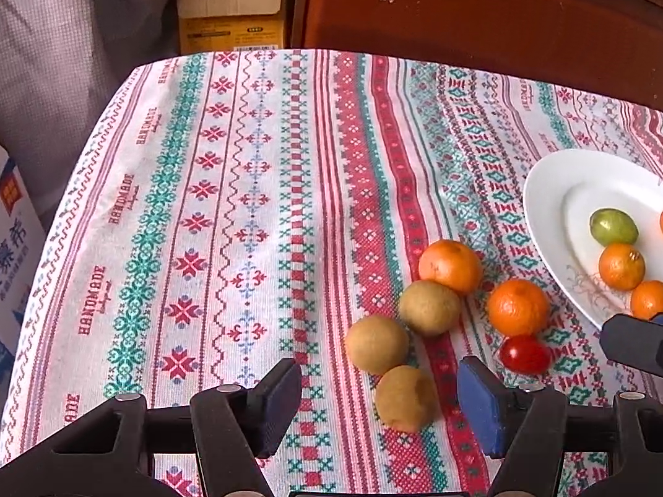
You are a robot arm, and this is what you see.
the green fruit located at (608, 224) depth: 27.7 cm
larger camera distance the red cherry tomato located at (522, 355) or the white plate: The white plate
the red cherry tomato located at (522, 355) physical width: 1.9 cm
